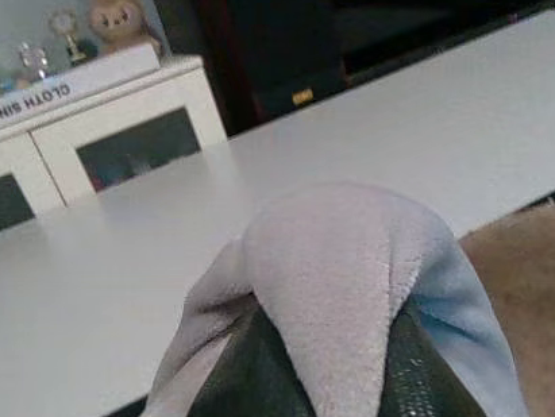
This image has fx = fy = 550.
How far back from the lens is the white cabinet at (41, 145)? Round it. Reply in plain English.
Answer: The white cabinet at (41, 145) has a depth from the camera of 115 centimetres.
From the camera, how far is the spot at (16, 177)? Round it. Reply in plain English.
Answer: From the viewpoint of this photo, the spot at (16, 177) is 115 centimetres away.
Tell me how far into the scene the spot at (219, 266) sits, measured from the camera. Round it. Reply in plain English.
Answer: Measured from the camera, the spot at (219, 266) is 11 centimetres away.
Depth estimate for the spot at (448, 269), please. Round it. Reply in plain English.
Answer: The spot at (448, 269) is at a depth of 10 centimetres.
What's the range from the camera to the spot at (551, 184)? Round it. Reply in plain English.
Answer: The z-distance from the camera to the spot at (551, 184) is 65 centimetres.
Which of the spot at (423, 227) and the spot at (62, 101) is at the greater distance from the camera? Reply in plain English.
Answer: As for the spot at (423, 227) and the spot at (62, 101), the farther away is the spot at (62, 101).
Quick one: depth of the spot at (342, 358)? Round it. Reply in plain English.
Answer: The distance between the lens and the spot at (342, 358) is 6 centimetres.
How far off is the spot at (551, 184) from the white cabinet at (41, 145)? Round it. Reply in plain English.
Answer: In the real scene, the white cabinet at (41, 145) and the spot at (551, 184) are separated by 96 centimetres, point to point.
